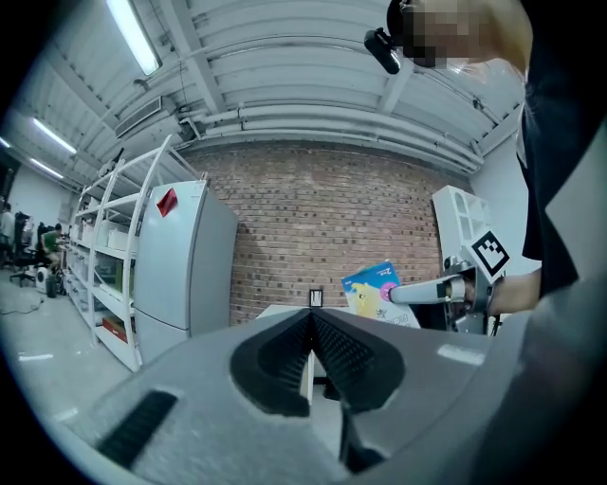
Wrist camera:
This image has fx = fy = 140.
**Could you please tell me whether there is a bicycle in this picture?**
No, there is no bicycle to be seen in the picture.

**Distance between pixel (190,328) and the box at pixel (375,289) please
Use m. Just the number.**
0.932

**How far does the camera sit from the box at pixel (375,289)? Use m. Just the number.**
0.210

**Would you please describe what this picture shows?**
A wide fisheye view from a gripper shows an indoor workspace with a brick wall, a fridge, white shelves and a person at the right holding another gripper device near a colourful blue and yellow item.

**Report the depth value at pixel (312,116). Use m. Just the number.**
1.207

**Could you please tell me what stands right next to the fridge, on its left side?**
A white shelving rack stands right next to the fridge on its left.

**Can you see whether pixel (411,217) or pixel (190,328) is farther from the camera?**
pixel (411,217)

